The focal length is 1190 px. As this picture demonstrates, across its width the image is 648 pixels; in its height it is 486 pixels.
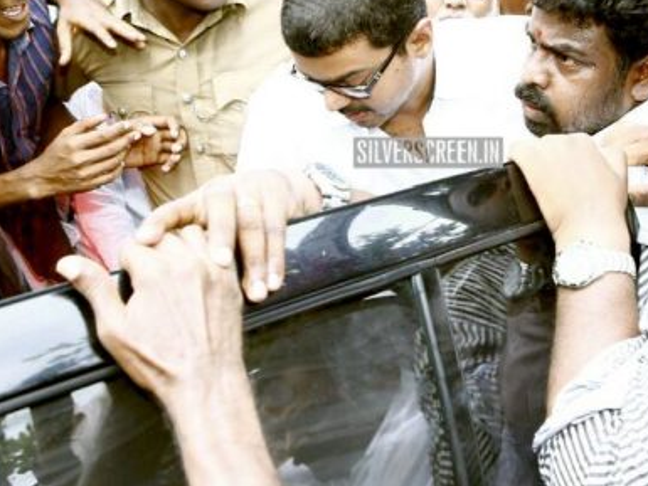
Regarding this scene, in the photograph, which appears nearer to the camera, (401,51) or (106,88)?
(401,51)

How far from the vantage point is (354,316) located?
5.06 feet

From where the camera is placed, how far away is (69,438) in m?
1.29

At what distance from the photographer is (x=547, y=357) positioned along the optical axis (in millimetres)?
1841

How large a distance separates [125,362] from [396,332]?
41cm

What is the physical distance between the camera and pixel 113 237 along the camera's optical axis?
332 cm

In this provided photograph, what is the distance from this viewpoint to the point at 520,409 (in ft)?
5.90

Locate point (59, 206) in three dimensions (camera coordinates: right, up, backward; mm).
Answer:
(-707, 102, -3303)

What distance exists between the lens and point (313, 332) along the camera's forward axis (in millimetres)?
1510

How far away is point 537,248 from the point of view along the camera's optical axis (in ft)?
5.94

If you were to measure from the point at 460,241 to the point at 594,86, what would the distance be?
3.69ft

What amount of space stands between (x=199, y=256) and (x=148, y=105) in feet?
7.09

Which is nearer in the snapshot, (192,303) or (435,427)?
(192,303)

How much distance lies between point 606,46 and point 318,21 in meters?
0.65

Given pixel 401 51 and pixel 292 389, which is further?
pixel 401 51

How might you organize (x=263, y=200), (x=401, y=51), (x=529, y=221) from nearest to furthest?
(x=263, y=200)
(x=529, y=221)
(x=401, y=51)

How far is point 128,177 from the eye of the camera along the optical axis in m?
3.42

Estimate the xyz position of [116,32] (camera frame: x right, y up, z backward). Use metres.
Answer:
(-0.57, 0.59, -3.36)

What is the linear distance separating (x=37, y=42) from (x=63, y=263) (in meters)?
2.13

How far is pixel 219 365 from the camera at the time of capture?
1.36 m

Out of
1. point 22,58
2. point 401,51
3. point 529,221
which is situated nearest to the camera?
point 529,221

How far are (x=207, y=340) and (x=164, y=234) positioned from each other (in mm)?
162

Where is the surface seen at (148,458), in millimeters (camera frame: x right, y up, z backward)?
(-192, -238, -1363)
